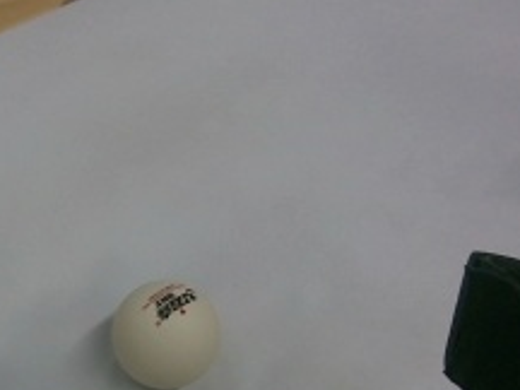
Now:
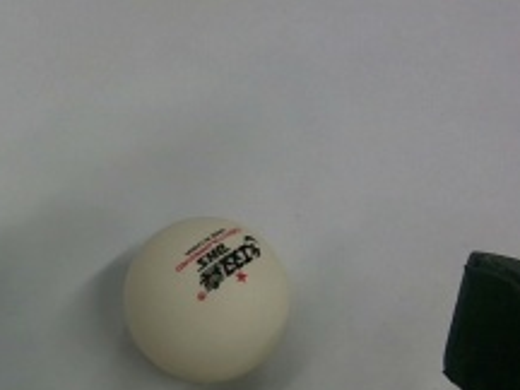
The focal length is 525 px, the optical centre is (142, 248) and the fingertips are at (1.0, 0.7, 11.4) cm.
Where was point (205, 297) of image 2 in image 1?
[160, 324]
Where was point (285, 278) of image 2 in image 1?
[214, 315]
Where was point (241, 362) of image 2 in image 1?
[189, 370]
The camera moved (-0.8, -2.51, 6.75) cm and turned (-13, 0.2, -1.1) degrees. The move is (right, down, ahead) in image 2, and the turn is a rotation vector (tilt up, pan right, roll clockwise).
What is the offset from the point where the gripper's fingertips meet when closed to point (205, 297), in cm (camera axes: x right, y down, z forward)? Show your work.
Match in image 1: (160, 324)
Lens distortion: small
Without the rotation = (160, 324) rotated by (13, -0.2, 1.1) degrees = (158, 205)
Shift in y = 205 - 297 = -92 px
Pixels from centre = 205 - 248 = -43 px
Depth = (focal length * move down - pixels from centre * move ahead) / shift = (525 * (-2.51) - (-43) * 6.75) / (-92) = (-1317.75 - (-290.25)) / (-92) = -1027.5 / (-92) = 11.2 cm
Right of the camera = (x - centre x) * depth / focal length = (205 - 142) * 11.2 / 525 = 1.3 cm
Down from the camera = (y - centre y) * depth / focal length = (297 - 248) * 11.2 / 525 = 1.0 cm
Offset = (right, down, depth) - fingertips = (1.3, 1.0, 11.2) - (1.0, 0.7, 11.4) = (0.3, 0.3, -0.2) cm
Would the fingertips close on that exact spot? yes
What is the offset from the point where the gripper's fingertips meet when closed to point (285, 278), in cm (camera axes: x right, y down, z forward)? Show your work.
Match in image 1: (214, 315)
Lens distortion: small
Without the rotation = (214, 315) rotated by (13, -0.2, 1.1) degrees = (212, 197)
Shift in y = 197 - 278 = -81 px
Pixels from centre = 197 - 248 = -51 px
Depth = (focal length * move down - pixels from centre * move ahead) / shift = (525 * (-2.51) - (-51) * 6.75) / (-81) = (-1317.75 - (-344.25)) / (-81) = -973.5 / (-81) = 12.0 cm
Right of the camera = (x - centre x) * depth / focal length = (285 - 142) * 12.0 / 525 = 3.3 cm
Down from the camera = (y - centre y) * depth / focal length = (278 - 248) * 12.0 / 525 = 0.7 cm
Offset = (right, down, depth) - fingertips = (3.3, 0.7, 12.0) - (1.0, 0.7, 11.4) = (2.3, 0.0, 0.6) cm
Would the fingertips close on that exact spot? maybe
